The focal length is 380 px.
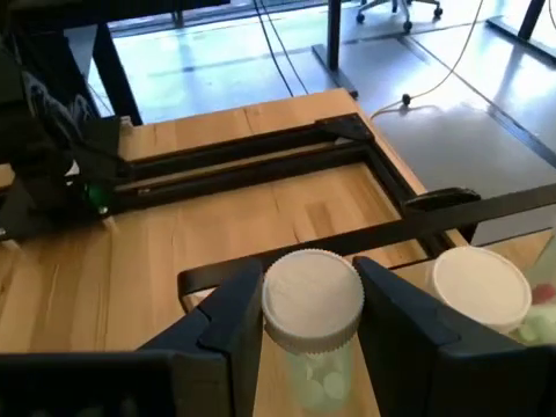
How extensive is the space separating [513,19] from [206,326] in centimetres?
366.2

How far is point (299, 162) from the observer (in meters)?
0.464

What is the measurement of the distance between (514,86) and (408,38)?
3.042 ft

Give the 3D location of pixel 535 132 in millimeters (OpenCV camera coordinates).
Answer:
(1336, -393, 1934)

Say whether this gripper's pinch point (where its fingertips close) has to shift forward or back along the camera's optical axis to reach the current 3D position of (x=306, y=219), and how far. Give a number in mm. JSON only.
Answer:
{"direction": "forward", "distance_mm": 306}

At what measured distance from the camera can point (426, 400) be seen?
0.203 ft

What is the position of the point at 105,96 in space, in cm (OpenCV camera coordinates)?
(-54.6, -35.5, 118.1)

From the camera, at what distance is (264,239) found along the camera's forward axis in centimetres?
39.8

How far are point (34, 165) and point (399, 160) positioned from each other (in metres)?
0.402

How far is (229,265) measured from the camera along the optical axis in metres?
0.151

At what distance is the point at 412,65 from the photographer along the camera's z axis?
2548mm

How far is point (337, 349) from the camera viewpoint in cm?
9.0

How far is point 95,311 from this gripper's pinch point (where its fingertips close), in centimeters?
30.7

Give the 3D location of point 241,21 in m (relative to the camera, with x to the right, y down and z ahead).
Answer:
(-0.326, -1.671, 3.333)

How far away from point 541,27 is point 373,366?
3.600 meters

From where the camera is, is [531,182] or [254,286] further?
[531,182]

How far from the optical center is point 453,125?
2019mm

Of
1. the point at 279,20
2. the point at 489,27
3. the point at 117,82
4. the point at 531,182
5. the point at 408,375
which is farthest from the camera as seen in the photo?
the point at 279,20

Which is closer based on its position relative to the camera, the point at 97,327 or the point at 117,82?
the point at 97,327

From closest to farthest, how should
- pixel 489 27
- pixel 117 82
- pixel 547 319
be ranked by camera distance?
pixel 547 319
pixel 117 82
pixel 489 27

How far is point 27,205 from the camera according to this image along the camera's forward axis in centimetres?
41.2

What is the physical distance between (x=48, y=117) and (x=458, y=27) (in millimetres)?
3369

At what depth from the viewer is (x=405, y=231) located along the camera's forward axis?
0.156 meters

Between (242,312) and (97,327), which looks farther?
(97,327)

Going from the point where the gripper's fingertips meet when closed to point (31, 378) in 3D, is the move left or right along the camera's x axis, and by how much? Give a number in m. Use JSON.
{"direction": "left", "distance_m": 0.033}

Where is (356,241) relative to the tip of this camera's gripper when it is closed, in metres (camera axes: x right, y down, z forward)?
(0.022, -0.005, 0.045)

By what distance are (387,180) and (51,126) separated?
358 millimetres
